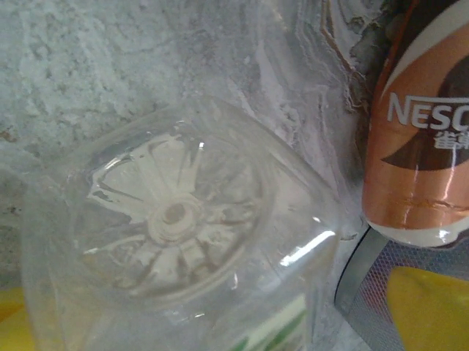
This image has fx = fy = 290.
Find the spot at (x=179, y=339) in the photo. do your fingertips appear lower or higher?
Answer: Higher.
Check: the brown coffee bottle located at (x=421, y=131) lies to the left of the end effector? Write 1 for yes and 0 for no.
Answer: 0
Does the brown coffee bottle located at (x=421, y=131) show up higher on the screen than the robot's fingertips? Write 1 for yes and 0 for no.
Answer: 1.
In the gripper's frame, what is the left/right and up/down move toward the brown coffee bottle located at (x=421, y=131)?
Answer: Right: 74mm, up: 37mm.
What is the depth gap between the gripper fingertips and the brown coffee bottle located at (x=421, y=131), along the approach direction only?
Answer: 46mm.
